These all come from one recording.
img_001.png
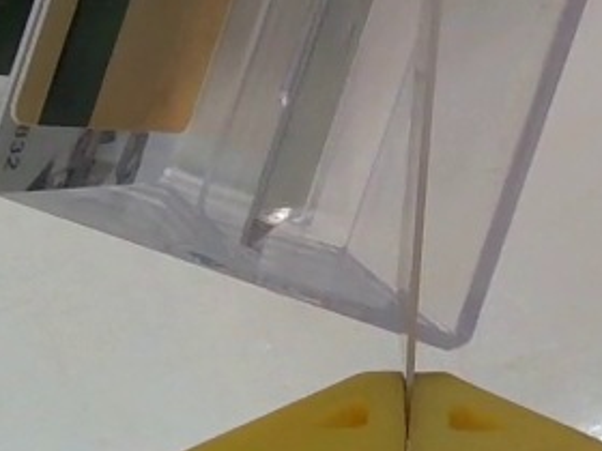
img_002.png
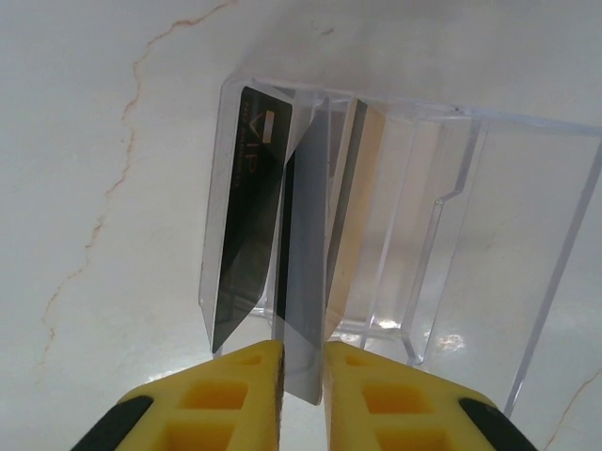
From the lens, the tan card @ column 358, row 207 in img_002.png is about 16.7 cm away.
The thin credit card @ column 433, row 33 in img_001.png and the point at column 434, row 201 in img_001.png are 3.6 cm apart.
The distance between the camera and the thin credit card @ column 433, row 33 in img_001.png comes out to 17.4 cm.
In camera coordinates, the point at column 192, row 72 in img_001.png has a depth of 15.3 cm.
